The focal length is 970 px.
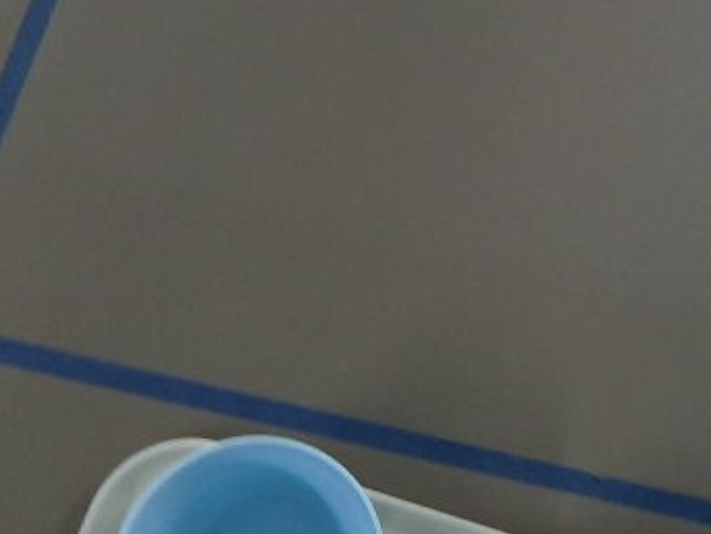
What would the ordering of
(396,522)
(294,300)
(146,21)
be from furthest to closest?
(146,21)
(294,300)
(396,522)

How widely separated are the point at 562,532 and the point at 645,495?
0.122 ft

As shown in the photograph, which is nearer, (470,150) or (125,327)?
(125,327)

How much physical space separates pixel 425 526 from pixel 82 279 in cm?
16.2

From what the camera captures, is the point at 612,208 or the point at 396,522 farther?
the point at 612,208

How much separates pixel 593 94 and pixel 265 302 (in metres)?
0.17

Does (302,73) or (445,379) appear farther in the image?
(302,73)

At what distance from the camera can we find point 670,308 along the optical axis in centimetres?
39.6

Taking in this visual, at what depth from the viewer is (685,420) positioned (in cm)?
38.4

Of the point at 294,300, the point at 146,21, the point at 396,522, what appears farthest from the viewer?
the point at 146,21

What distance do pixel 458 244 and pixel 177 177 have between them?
0.12 metres

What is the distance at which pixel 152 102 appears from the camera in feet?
1.33

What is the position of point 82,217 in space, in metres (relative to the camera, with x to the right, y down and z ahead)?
(-0.106, -0.020, 0.394)

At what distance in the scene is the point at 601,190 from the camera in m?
0.41

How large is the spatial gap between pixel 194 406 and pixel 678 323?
198 millimetres

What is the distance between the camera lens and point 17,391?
37.5 centimetres

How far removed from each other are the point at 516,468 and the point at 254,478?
100 millimetres

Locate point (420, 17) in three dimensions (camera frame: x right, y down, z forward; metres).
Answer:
(0.029, -0.110, 0.423)

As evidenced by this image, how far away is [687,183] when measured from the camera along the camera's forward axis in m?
0.41

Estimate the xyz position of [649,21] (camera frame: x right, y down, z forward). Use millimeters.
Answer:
(134, -112, 428)

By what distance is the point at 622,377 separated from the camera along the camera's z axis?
0.39m

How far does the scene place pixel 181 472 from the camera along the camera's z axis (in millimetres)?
293

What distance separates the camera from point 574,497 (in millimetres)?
374
